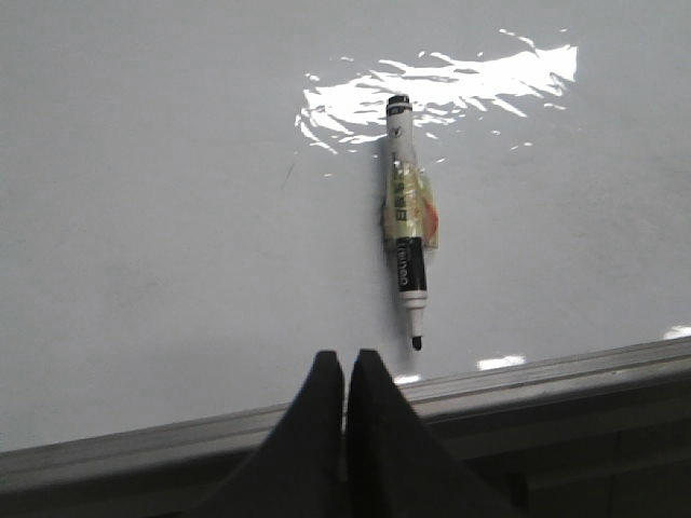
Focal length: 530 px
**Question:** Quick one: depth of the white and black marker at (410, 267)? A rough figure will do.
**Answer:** 271mm

